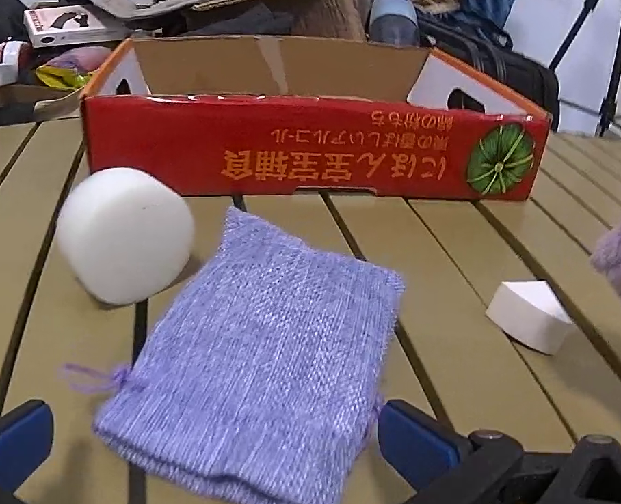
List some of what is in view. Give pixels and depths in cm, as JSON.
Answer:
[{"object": "pouch", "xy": [256, 360], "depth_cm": 18.0}]

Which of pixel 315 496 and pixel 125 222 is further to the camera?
pixel 125 222

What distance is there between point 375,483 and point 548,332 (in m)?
0.13

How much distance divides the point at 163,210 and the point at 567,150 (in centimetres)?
49.7

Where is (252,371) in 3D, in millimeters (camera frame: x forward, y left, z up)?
(177, 20, -42)

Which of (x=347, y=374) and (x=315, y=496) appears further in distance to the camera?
(x=347, y=374)

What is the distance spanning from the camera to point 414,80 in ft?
1.82

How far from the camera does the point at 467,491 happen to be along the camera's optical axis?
0.248ft

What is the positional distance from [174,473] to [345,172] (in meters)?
0.24

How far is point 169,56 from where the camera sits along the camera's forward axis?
49.2cm

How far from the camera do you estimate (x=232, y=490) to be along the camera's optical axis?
0.505 feet

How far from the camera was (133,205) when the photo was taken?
21.7 centimetres

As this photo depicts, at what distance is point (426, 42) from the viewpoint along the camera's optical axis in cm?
68.5

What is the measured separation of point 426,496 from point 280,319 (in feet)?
0.40

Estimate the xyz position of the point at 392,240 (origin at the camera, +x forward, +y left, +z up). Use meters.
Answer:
(0.316, -0.051, 0.007)

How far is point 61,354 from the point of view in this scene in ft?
0.67

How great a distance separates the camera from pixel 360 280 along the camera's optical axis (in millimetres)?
211

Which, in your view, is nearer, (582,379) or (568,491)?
(568,491)
